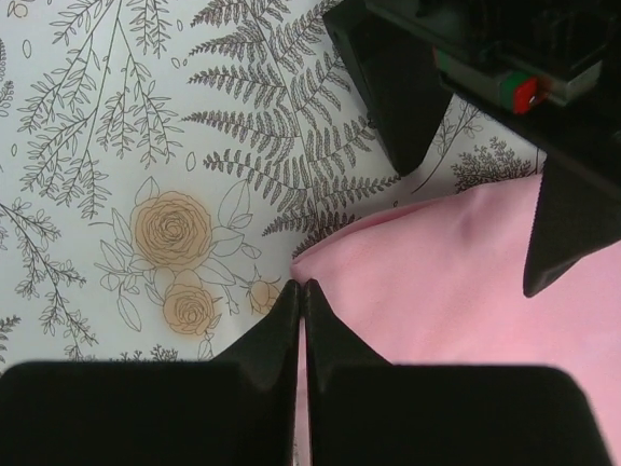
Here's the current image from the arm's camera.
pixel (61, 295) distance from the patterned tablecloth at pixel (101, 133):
84 millimeters
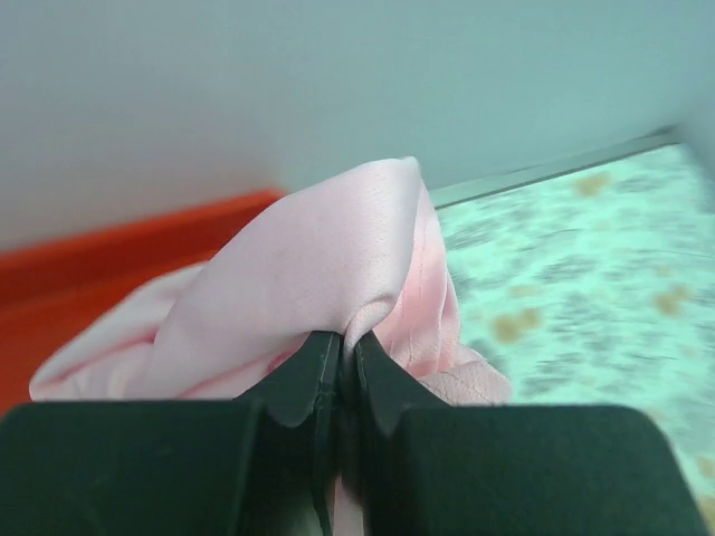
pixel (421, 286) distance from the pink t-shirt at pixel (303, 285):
44 millimeters
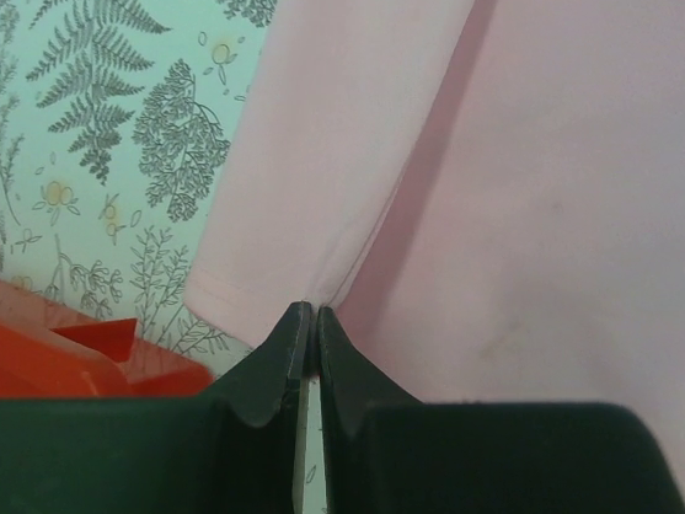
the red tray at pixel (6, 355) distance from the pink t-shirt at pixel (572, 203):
191 millimeters
